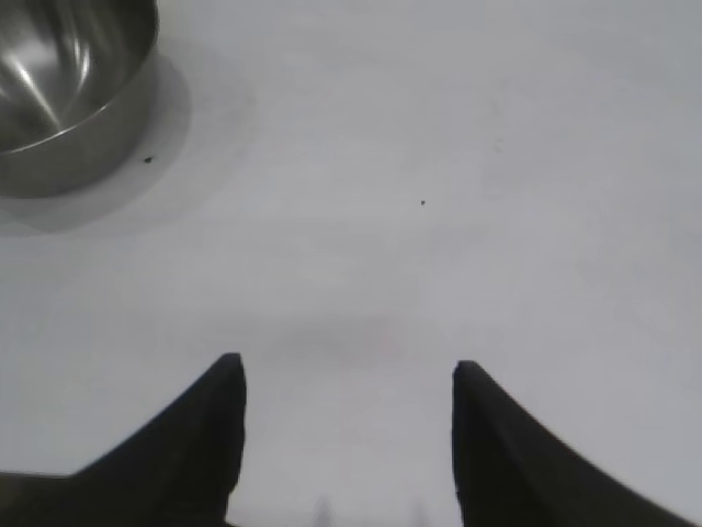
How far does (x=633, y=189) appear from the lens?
0.407 metres

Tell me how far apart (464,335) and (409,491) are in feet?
0.321

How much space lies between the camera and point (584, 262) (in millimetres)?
376

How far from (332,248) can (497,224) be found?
0.382 feet

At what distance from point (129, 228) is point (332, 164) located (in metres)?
0.154

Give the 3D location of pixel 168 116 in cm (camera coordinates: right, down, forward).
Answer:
(-15.1, -10.9, 45.8)

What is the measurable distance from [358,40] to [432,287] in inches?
10.00

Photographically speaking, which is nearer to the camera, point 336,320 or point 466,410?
point 466,410

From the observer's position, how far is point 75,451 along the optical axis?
32.0 cm

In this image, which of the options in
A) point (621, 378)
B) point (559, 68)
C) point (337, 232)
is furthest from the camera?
point (559, 68)

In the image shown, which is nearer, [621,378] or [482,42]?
[621,378]

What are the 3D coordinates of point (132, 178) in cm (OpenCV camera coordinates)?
(-16.7, -5.5, 42.5)

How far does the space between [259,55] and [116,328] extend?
0.268 metres

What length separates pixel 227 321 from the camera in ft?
1.182

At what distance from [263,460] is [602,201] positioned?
0.286 metres

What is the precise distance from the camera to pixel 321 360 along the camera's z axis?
0.345m

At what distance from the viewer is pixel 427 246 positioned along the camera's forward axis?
386mm

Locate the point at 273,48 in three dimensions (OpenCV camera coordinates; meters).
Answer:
(-0.071, -0.179, 0.499)

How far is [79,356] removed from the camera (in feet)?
1.150

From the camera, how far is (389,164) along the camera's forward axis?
1.397ft

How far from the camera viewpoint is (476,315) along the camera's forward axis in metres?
0.358

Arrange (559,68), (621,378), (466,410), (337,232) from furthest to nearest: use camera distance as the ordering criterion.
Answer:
1. (559,68)
2. (337,232)
3. (621,378)
4. (466,410)

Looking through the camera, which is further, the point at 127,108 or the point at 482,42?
the point at 482,42
